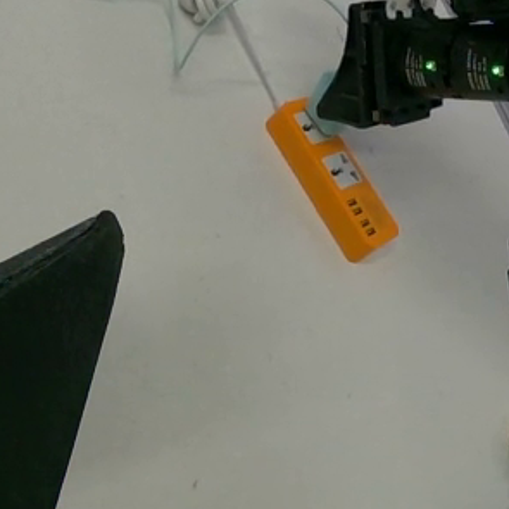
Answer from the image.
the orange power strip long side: 154 mm
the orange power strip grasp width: 55 mm
